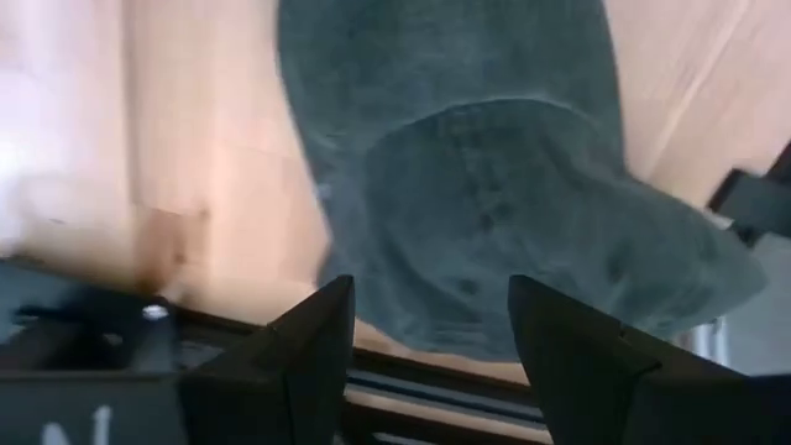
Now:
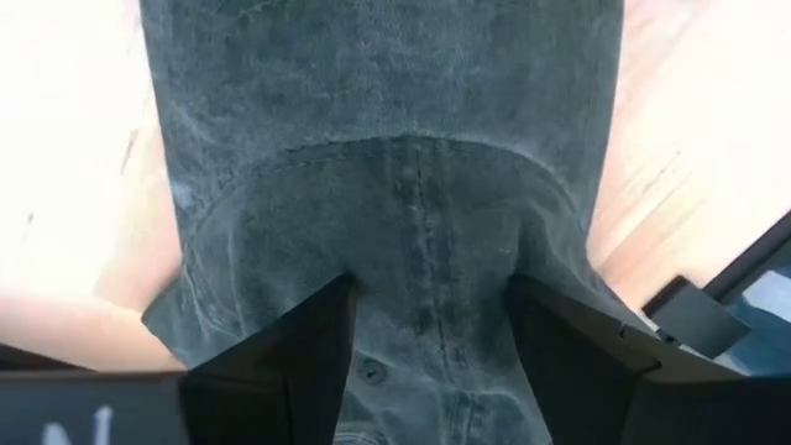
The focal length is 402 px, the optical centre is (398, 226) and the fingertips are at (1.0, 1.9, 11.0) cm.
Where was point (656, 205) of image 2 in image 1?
[696, 92]
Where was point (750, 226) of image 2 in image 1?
out of view
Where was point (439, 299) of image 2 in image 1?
[494, 203]
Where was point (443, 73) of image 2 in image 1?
[464, 63]
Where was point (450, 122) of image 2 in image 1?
[476, 92]
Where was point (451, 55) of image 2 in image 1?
[468, 54]
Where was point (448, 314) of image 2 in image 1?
[502, 212]
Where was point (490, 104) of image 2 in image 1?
[501, 73]
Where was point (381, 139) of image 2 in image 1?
[434, 114]
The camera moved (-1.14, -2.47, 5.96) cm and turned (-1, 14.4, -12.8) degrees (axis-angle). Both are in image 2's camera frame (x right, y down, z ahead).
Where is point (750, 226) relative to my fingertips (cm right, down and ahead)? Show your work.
Match in image 1: out of view, so can't triangulate
Depth by eye: about 18.7 cm
Right of the camera: about 16.6 cm
Down from the camera: about 0.0 cm
From the fingertips = (right, down, depth) - fingertips = (16.6, 0.0, 18.7) - (1.0, 1.9, 11.0) = (15.6, -1.9, 7.7) cm
Between the fingers? no
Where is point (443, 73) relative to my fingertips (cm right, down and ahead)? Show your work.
Match in image 1: (464, 63)
Lens distortion: small
With the camera's turn undone = (464, 63) rotated by (1, -14.4, 12.8) degrees = (398, 66)
Parallax in x = 398 - 443 = -45 px
Pixels from centre = 398 - 398 = 0 px
Depth = (focal length * move right - pixels from centre * move ahead) / parallax = (402 * (-1.14) - 0 * 5.96) / (-45) = (-458.28 - 0) / (-45) = -458.28 / (-45) = 10.2 cm
Right of the camera = (x - centre x) * depth / focal length = (443 - 398) * 10.2 / 402 = 1.1 cm
Down from the camera = (y - centre y) * depth / focal length = (73 - 226) * 10.2 / 402 = -3.9 cm
From the fingertips = (right, down, depth) - fingertips = (1.1, -3.9, 10.2) - (1.0, 1.9, 11.0) = (0.1, -5.8, -0.8) cm
Between the fingers? no
